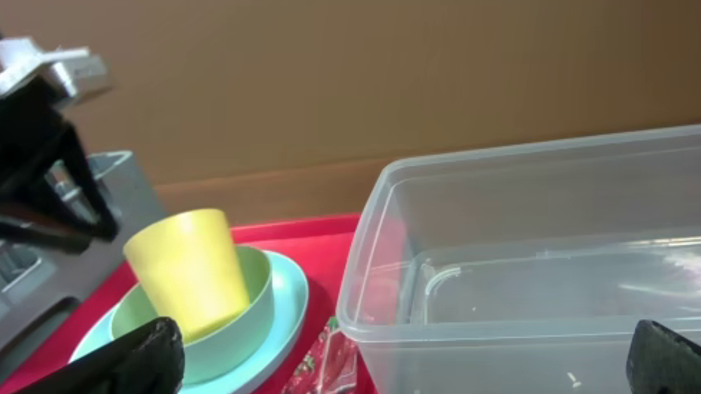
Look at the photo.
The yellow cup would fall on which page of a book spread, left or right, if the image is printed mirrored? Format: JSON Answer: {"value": "right"}
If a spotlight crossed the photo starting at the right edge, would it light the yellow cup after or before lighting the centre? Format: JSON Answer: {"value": "after"}
